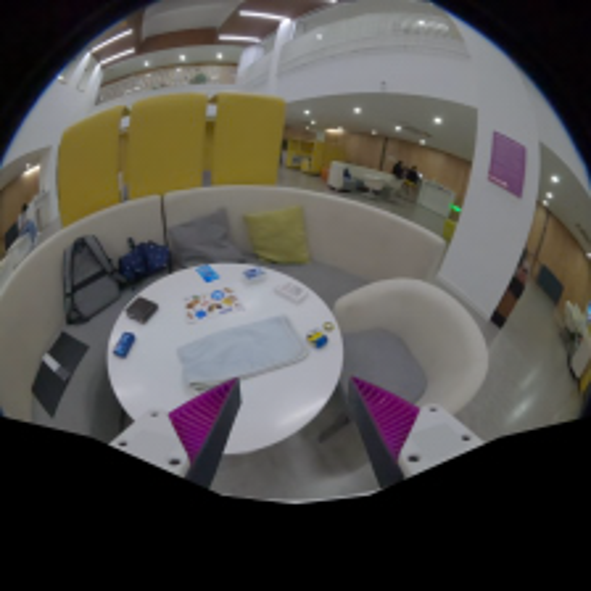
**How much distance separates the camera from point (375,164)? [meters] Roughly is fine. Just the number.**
7.87

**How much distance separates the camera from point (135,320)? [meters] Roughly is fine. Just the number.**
0.68

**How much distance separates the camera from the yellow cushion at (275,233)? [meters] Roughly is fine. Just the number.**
1.51

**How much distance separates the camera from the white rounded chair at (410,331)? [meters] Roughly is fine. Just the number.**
1.02

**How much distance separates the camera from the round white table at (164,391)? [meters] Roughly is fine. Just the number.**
0.51

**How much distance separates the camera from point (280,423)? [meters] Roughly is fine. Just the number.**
0.50

